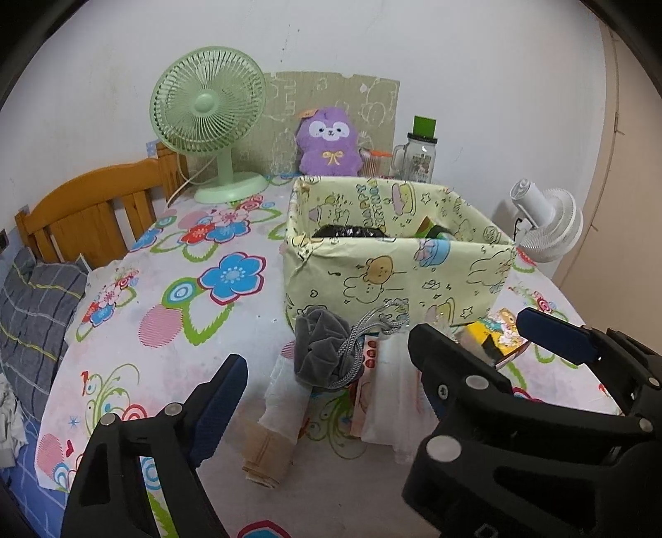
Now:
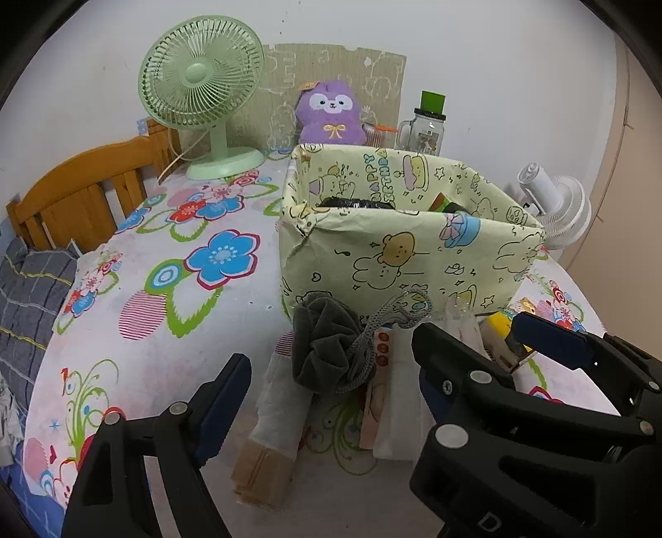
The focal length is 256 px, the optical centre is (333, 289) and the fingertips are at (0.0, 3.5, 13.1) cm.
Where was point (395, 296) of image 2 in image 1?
[380, 309]
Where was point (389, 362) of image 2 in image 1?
[376, 363]
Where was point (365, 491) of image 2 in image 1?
[356, 474]
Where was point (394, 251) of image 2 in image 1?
[376, 271]
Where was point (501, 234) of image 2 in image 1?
[471, 253]
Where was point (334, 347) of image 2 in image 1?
[328, 347]
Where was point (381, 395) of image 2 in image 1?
[369, 390]
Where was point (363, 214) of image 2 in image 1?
[350, 242]
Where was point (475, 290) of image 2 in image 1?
[453, 302]
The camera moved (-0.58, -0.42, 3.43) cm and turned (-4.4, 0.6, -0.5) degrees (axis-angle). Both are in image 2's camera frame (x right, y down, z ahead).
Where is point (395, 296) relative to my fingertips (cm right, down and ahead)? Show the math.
In image 1: (380, 309)
Lens distortion: small
Corrected for the turn = (380, 309) rotated by (4.4, -0.6, 0.5) degrees = (377, 290)
Shift in x = 377 − 395 = -18 px
Pixels from centre = 377 − 333 = 44 px
Depth = (focal length × move right − pixels from centre × move ahead) / shift = (256 × (-0.58) − 44 × 3.43) / (-18) = (-148.48 − 150.92) / (-18) = -299.4 / (-18) = 16.6 cm
Right of the camera = (x − centre x) × depth / focal length = (395 − 333) × 16.6 / 256 = 4.0 cm
Down from the camera = (y − centre y) × depth / focal length = (296 − 289) × 16.6 / 256 = 0.5 cm
Offset = (right, down, depth) − fingertips = (4.0, 0.5, 16.6) − (0.0, 3.5, 13.1) = (4.0, -3.0, 3.5) cm
Between the fingers? no
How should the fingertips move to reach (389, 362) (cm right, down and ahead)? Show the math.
In image 1: (376, 363)
Lens distortion: small
Corrected for the turn = (376, 363) rotated by (4.4, -0.6, 0.5) degrees = (372, 342)
Shift in y = 342 − 362 = -20 px
Pixels from centre = 342 − 289 = 53 px
Depth = (focal length × move down − pixels from centre × move ahead) / shift = (256 × (-0.42) − 53 × 3.43) / (-20) = (-107.52 − 181.79) / (-20) = -289.31 / (-20) = 14.5 cm
Right of the camera ≈ 3.3 cm
Down from the camera ≈ 4.4 cm
Offset = (right, down, depth) − fingertips = (3.3, 4.4, 14.5) − (0.0, 3.5, 13.1) = (3.3, 0.9, 1.4) cm
Between the fingers? maybe
